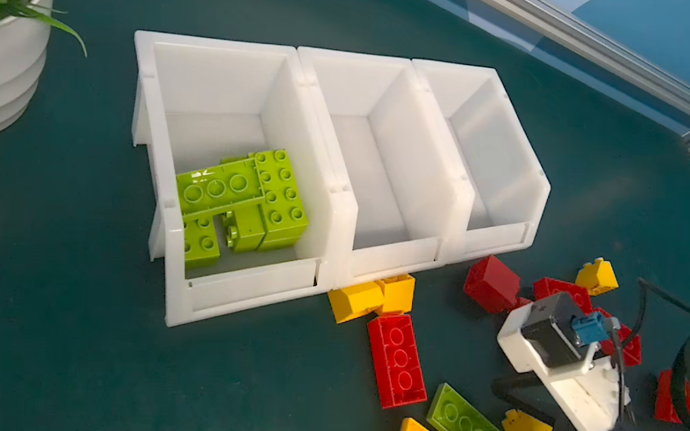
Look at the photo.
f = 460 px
Question: Estimate how far from the lens pixel (367, 396) is. Roughly is fine. Write numbers in words.
Answer: Thirty-six centimetres.

Question: From where the camera stands, is pixel (200, 265) or pixel (350, 36) closer?
Answer: Pixel (200, 265).

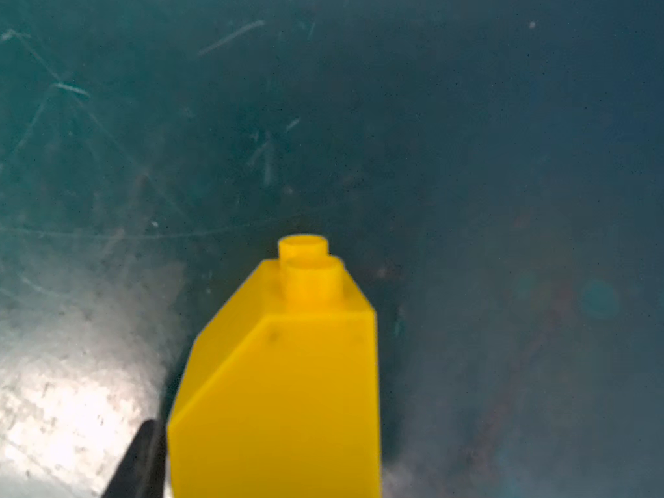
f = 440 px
Question: Estimate how far from the lens pixel (175, 264) is. Roughly is fine. Write numbers in words.
Answer: Nine centimetres.

Question: From where the camera stands, is pixel (552, 332) or pixel (104, 246) closer?
Answer: Pixel (104, 246).

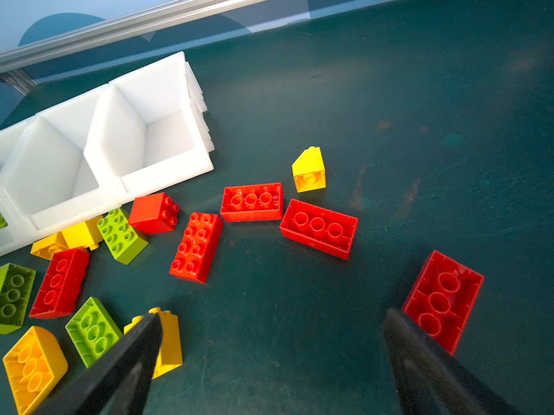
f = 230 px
Question: Estimate how far from the lens pixel (465, 221) is. Roughly is fine. Write numbers in words.
Answer: Twenty-two centimetres.

Question: From where the camera stands, is pixel (430, 209) or pixel (262, 57) closer?
Answer: Pixel (430, 209).

